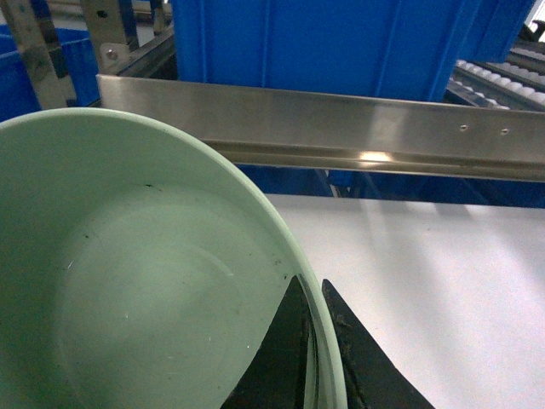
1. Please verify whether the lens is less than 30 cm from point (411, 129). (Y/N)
N
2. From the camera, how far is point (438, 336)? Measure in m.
0.397 m
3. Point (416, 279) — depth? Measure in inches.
18.0 in
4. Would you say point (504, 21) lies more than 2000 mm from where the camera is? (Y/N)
N
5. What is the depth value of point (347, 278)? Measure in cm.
44.5 cm
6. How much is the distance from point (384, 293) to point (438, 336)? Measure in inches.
3.0 in
